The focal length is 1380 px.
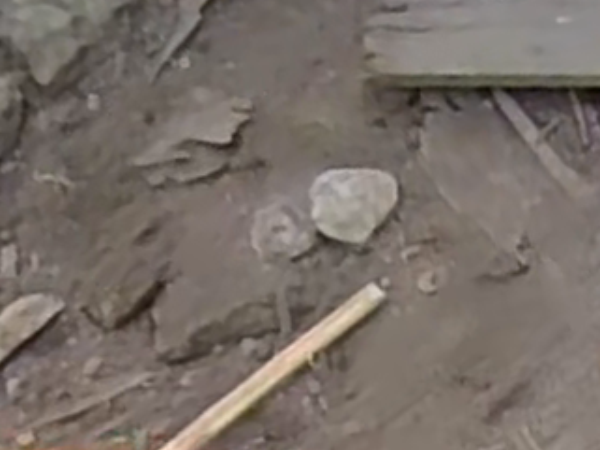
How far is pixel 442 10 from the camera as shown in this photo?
1114 millimetres

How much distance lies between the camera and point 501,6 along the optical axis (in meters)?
1.107

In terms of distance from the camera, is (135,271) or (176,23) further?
(176,23)

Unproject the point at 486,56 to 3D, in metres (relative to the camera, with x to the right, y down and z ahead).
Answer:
(0.146, -0.132, 1.075)

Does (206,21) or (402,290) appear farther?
(206,21)

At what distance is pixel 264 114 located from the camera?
1.121 m

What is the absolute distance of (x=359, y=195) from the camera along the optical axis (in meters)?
1.033

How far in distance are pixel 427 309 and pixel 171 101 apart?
0.302 m

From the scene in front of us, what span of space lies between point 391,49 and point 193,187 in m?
0.189

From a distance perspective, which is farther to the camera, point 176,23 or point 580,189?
point 176,23

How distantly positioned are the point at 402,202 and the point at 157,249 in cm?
18.7

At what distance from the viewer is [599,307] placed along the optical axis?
3.148 feet

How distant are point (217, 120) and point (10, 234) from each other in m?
0.183

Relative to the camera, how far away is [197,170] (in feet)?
3.618

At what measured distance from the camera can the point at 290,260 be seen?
40.20 inches

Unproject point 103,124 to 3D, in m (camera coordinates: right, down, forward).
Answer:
(-0.156, -0.081, 1.152)

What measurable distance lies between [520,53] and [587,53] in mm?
53

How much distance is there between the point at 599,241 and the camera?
3.254ft

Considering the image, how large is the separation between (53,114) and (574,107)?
16.60 inches

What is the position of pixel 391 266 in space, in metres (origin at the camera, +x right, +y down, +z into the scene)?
(0.067, 0.030, 1.006)

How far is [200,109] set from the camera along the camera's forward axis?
3.750ft
